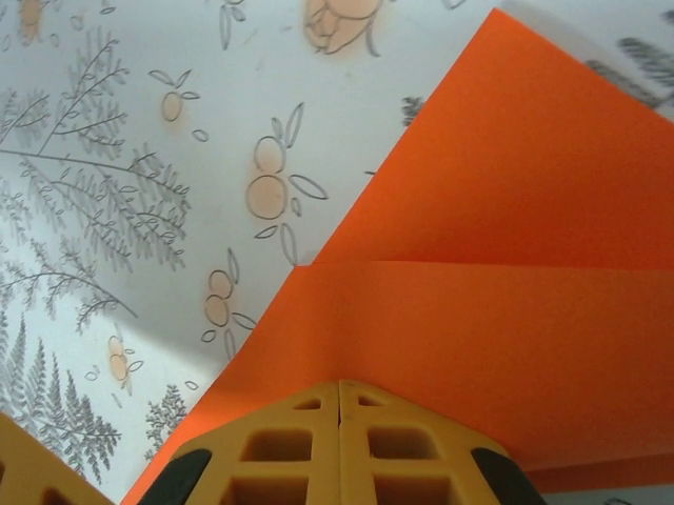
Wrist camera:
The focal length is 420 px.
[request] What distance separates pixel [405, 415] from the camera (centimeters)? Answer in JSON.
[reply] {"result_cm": 7.5}
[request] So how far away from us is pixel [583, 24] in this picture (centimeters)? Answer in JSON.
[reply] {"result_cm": 6.3}
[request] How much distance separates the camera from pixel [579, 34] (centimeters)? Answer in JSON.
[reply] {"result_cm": 6.3}
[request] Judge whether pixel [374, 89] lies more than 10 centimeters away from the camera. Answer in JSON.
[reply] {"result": false}
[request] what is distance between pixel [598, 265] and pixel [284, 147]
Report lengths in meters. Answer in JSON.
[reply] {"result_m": 0.067}
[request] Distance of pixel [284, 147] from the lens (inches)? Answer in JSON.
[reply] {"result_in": 3.8}
